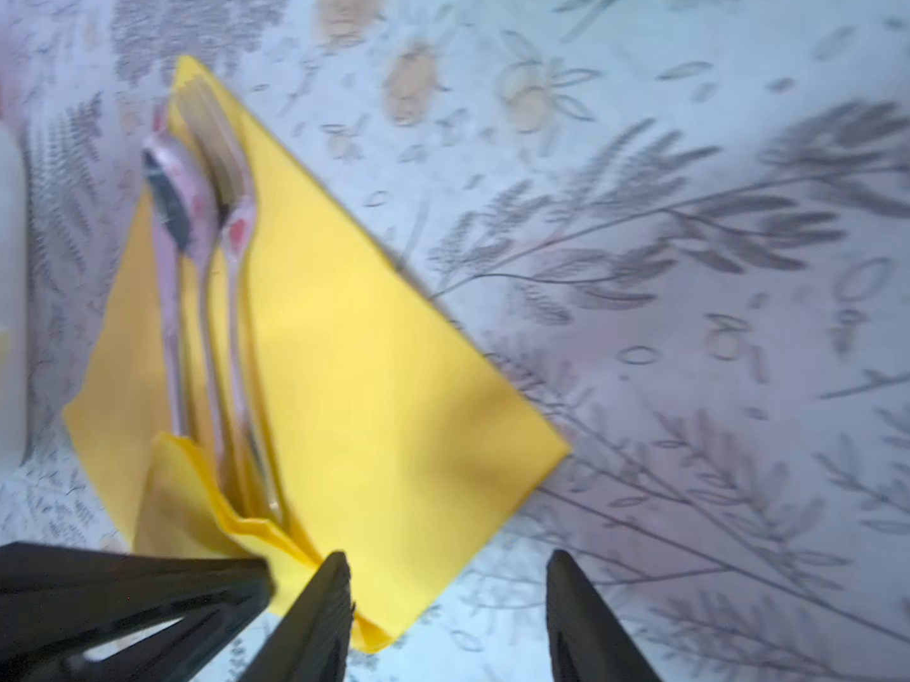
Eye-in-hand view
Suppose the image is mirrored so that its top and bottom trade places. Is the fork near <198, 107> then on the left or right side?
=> left
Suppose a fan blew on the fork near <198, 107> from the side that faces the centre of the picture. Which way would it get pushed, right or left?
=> left
